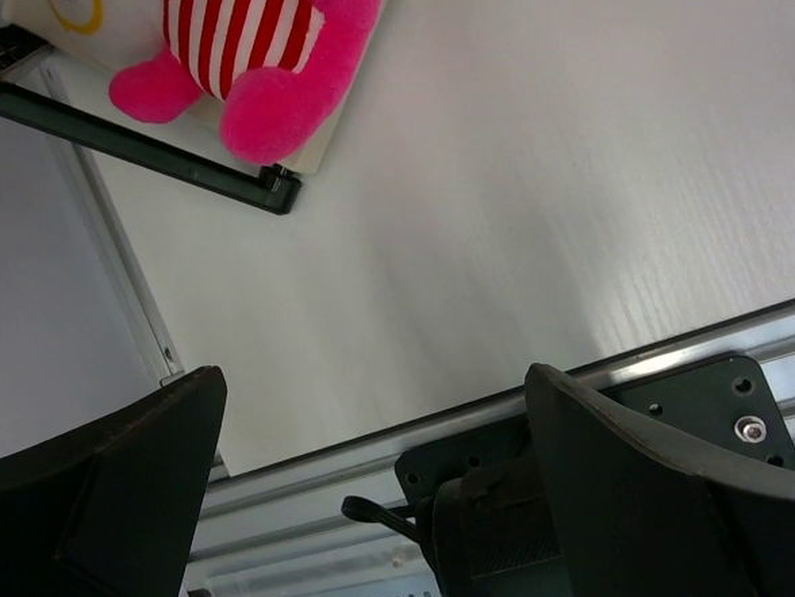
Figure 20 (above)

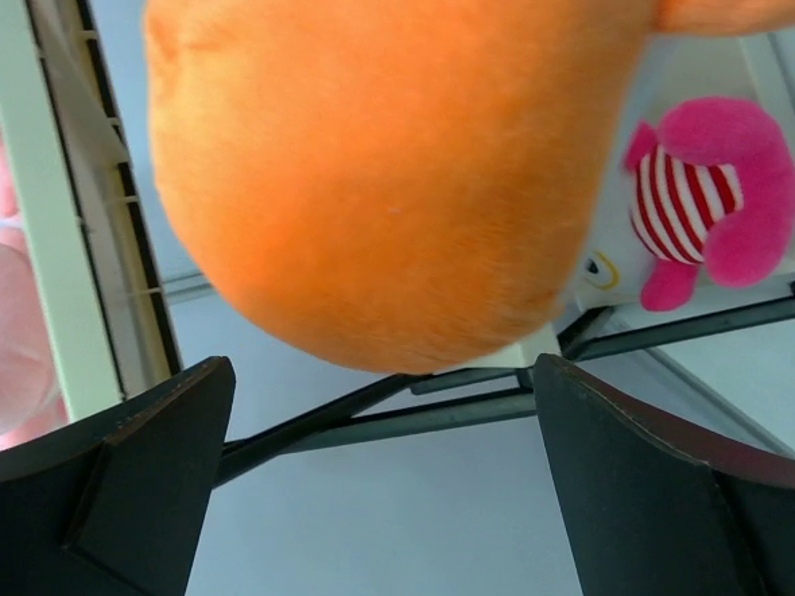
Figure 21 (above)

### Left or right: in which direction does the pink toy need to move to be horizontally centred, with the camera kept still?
left

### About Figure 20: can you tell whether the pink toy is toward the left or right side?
left

